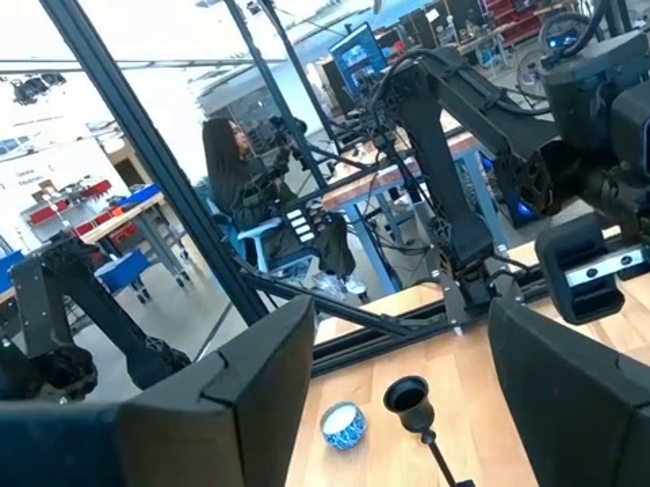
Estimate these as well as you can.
> How far is point x=364, y=432 from where the picture was taken?
A: 0.36m
B: 1.04m
C: 0.61m
C
> Is point x=354, y=282 more distant from the camera than 1m?
A: Yes
B: No
A
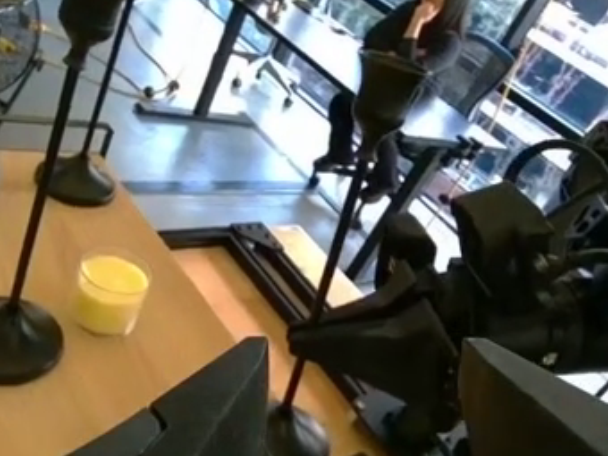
> How far is point x=555, y=72 from where the picture was taken?
A: 3.25m
B: 2.29m
A
> Is point x=156, y=27 more distant from the camera than 7m?
A: No
B: Yes
A
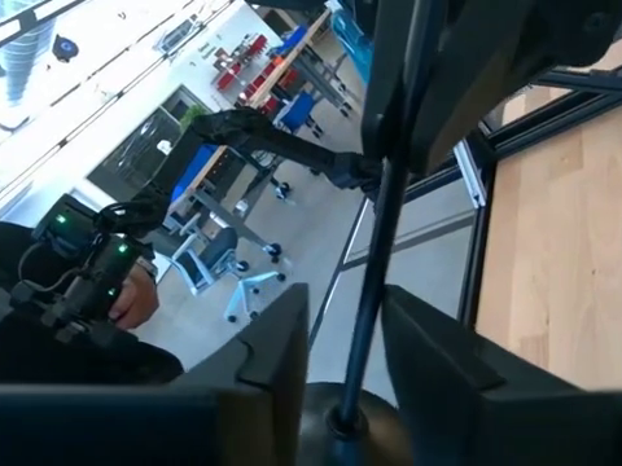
> How far is point x=507, y=363 from where the picture was taken?
A: 0.15m
B: 0.23m
C: 0.07m
D: 0.10m
C
> Is point x=224, y=216 more distant from the camera than 2m?
A: No
B: Yes
B
